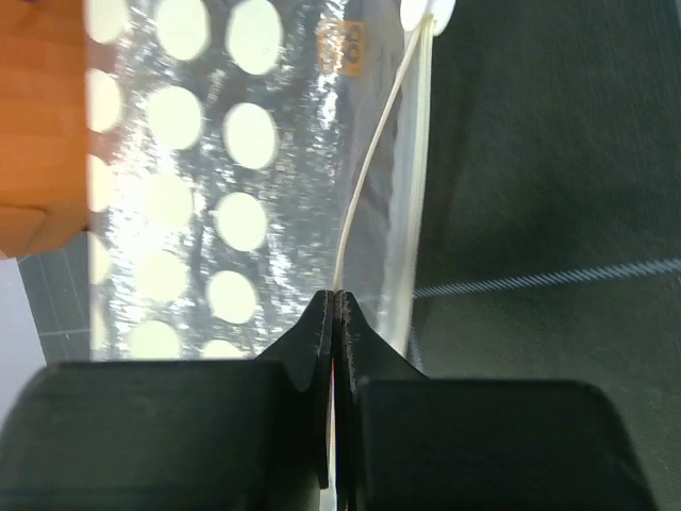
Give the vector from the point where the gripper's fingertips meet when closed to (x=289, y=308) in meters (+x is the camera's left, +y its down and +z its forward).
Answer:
(0.023, 0.008, 0.054)

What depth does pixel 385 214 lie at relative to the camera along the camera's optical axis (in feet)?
0.560

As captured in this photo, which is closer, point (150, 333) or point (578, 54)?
point (578, 54)

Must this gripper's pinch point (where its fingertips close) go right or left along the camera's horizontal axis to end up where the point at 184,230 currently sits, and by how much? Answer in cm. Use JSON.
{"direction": "left", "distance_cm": 7.7}

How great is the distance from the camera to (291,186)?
19.0cm

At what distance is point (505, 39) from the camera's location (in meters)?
0.131

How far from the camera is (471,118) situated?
143 millimetres

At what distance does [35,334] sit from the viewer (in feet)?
2.025

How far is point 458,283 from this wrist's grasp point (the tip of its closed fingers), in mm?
48

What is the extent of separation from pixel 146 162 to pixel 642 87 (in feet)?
0.665

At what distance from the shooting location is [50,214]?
10.08 inches

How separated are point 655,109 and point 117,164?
0.730 ft

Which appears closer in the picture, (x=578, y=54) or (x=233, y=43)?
(x=578, y=54)

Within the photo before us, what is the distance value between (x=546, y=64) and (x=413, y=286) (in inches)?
3.56

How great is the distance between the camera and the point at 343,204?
18.1 cm

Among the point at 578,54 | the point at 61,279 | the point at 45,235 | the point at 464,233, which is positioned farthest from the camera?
the point at 61,279

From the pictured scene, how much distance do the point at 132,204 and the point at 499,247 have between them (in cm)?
17.8

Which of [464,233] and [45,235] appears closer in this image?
[464,233]

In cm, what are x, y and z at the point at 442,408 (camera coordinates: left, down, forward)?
(-0.8, 1.2, 3.3)

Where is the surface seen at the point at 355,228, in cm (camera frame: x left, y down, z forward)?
(-0.6, -1.1, 17.7)

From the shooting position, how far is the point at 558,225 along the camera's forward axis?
13.1cm

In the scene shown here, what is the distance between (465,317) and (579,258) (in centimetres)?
4.6

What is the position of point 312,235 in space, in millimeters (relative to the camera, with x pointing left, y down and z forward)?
(14, -9, 191)

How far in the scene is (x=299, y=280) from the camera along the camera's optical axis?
198 millimetres

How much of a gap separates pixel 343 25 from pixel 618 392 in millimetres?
163

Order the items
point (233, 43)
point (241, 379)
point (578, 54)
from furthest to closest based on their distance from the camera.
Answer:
point (233, 43)
point (578, 54)
point (241, 379)

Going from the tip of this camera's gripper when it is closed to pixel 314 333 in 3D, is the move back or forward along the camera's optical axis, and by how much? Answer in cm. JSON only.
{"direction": "back", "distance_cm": 4.6}
